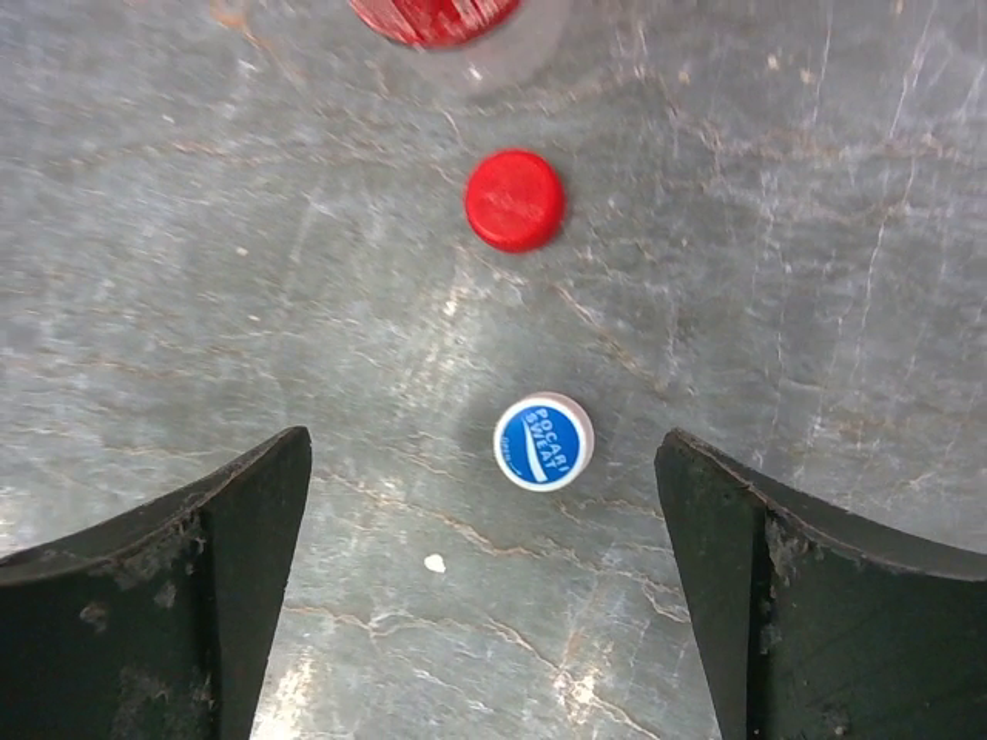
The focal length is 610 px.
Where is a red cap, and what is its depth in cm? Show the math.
Location: (515, 196)
Edges: (479, 165), (551, 237)
Size in pixels = √((551 - 479)² + (237 - 165)²) = 102 px
True size ≈ 3.2 cm
Distance = focal length × true size / size in pixels = 610 × 3.2 / 102 = 19.1 cm
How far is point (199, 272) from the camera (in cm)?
23.2
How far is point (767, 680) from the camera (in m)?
0.093
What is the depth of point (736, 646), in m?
0.104
